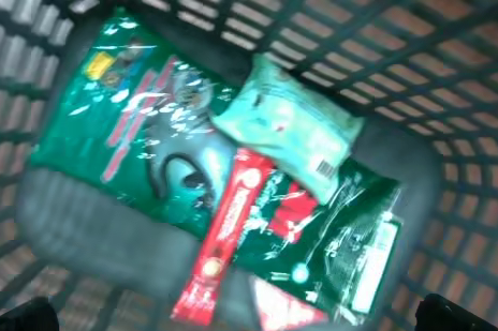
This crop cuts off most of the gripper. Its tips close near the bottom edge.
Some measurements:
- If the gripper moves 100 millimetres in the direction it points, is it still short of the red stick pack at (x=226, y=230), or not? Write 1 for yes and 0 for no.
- 1
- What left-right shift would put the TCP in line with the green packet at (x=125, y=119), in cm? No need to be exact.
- 9 centimetres left to line up with the green packet at (x=125, y=119).
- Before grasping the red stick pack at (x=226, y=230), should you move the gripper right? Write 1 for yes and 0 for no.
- 0
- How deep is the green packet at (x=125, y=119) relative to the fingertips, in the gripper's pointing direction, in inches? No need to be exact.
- Around 8 inches to go.
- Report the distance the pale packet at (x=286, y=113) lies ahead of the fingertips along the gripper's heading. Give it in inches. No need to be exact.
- Close to 8 inches.
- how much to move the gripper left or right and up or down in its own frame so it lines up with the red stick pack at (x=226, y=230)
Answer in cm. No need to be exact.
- In the gripper frame, pointing the fingers straight at the red stick pack at (x=226, y=230) calls for a shift of 1 centimetre left and 9 centimetres down.
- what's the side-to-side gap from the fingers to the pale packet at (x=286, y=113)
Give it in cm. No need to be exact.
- Just about 4 centimetres right.
